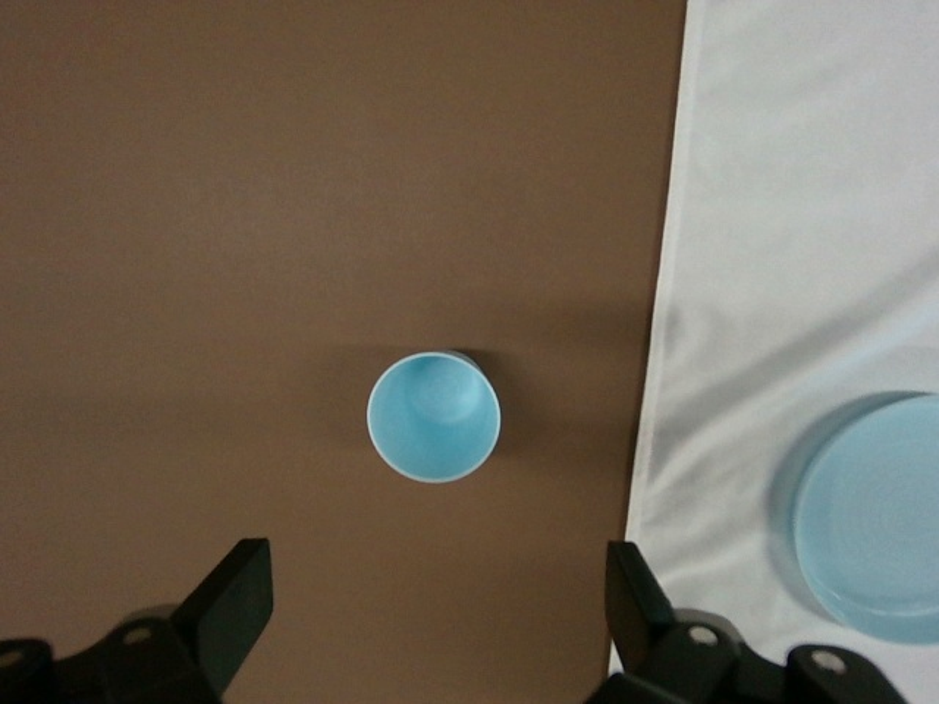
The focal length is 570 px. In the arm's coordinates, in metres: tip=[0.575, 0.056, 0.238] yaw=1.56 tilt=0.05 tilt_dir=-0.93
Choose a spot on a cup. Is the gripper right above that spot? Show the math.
Cup: pixel (435, 417)
Going straight down, the gripper lands at: (472, 407)
Error right in the image ≈ -0.027 m
Error up in the image ≈ -0.007 m
Image right, in the arm's axes = (cos(yaw), sin(yaw)) = (cos(1.56), sin(1.56)) = (0.011, 1.000)
Image up, in the arm's axes = (-sin(yaw), cos(yaw)) = (-1.000, 0.011)
Move = error right * image right + error up * image up = -0.027 * (0.011, 1.000) + (-0.007) * (-1.000, 0.011) = (0.007, -0.027) m
Goal = tip + move = (0.575, 0.056) + (0.007, -0.027) = (0.582, 0.029) m
Length of the move = sqrt(0.007^2 + (-0.027)^2) = 0.028 m
Lined up (within 0.02 m)? 0.028 >= 0.02, so no
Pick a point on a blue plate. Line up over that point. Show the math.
Blue plate: pixel (866, 509)
Going straight down, the gripper lands at: (472, 407)
Error right in the image ≈ 0.282 m
Error up in the image ≈ -0.081 m
Image right, in the arm's axes = (cos(yaw), sin(yaw)) = (cos(1.56), sin(1.56)) = (0.011, 1.000)
Image up, in the arm's axes = (-sin(yaw), cos(yaw)) = (-1.000, 0.011)
Move = error right * image right + error up * image up = 0.282 * (0.011, 1.000) + (-0.081) * (-1.000, 0.011) = (0.084, 0.281) m
Goal = tip + move = (0.575, 0.056) + (0.084, 0.281) = (0.659, 0.337) m
Length of the move = sqrt(0.084^2 + 0.281^2) = 0.293 m
Lined up already (within 0.02 m)? 0.293 >= 0.02, so no
